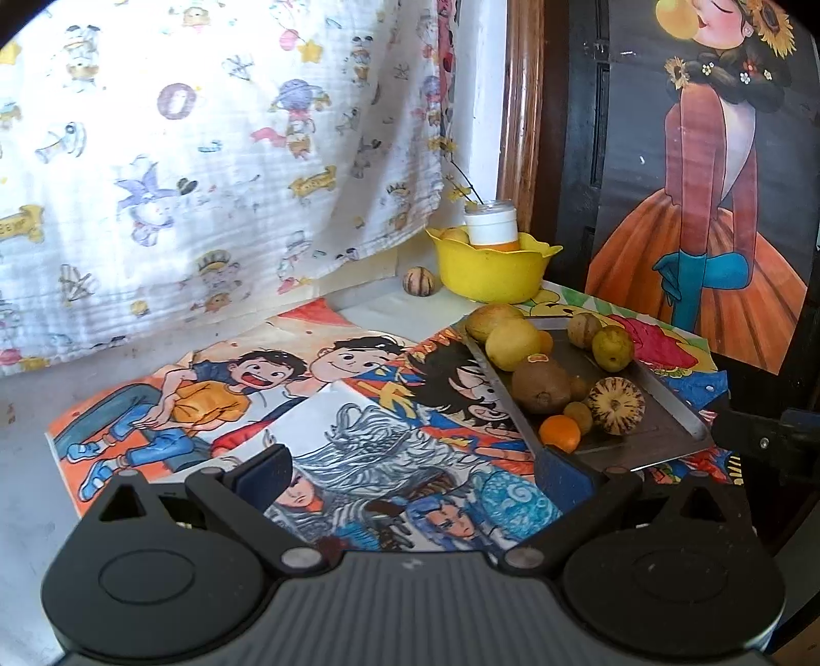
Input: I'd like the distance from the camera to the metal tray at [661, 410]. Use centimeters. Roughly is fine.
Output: 33 cm
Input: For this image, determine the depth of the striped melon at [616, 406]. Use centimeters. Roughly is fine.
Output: 28 cm
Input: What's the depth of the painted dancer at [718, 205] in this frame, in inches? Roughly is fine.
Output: 24 in
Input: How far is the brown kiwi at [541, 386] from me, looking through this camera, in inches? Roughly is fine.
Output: 12 in
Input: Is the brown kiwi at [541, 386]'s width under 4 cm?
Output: no
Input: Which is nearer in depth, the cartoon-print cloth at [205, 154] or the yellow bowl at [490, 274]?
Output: the cartoon-print cloth
